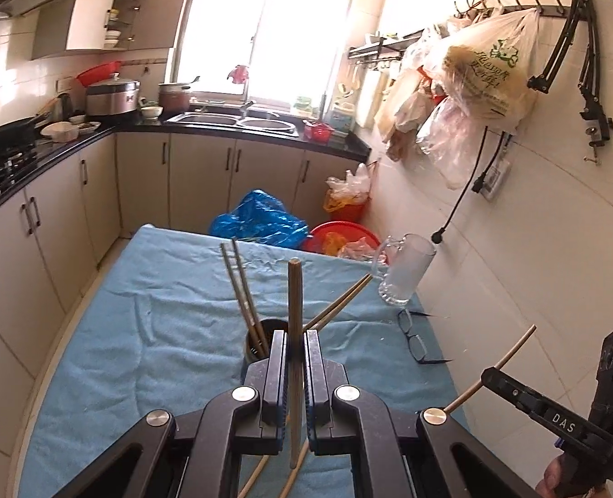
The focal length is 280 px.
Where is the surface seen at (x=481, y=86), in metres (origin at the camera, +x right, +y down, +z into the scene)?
(0.366, -0.346, 0.426)

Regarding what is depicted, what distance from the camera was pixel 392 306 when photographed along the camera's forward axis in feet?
1.97

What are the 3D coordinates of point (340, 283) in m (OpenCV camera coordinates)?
(0.076, 0.077, 0.623)

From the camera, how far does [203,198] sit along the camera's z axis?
1505mm

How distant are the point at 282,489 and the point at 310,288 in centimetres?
39.8

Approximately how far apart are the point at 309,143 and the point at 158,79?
3.980 feet

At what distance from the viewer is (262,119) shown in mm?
1662

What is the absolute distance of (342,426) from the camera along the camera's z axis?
6.7cm

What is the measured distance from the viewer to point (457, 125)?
62.7cm

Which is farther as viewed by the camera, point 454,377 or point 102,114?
point 102,114

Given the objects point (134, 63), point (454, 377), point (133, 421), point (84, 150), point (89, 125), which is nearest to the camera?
point (133, 421)

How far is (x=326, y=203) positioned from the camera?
1356mm

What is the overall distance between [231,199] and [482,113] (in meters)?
1.33

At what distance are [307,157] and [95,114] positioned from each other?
1.24 metres

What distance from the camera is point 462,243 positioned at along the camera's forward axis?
682 mm

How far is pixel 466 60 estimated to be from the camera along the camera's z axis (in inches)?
16.22

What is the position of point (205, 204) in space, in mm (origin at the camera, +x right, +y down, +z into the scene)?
(-580, -260, 1529)

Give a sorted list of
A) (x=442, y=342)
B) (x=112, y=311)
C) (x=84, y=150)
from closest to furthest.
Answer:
(x=112, y=311), (x=442, y=342), (x=84, y=150)

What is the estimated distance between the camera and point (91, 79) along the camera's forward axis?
3.615 ft

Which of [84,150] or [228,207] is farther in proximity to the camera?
[228,207]

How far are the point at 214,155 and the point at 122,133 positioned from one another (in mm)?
569

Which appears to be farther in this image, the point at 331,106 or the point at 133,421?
the point at 331,106

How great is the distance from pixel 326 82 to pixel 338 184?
3.159ft
